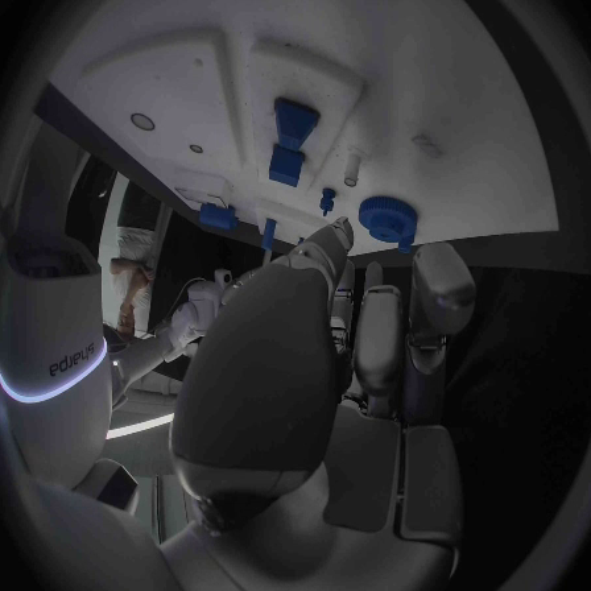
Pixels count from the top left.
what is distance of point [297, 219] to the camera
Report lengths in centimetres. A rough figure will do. 24 centimetres
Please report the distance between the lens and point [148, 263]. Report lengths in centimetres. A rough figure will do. 103 centimetres
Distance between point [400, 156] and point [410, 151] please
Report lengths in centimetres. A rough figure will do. 1 centimetre
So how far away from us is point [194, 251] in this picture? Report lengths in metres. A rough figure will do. 1.12 metres
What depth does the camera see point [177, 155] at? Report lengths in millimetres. 134 millimetres
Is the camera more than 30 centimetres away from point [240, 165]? no
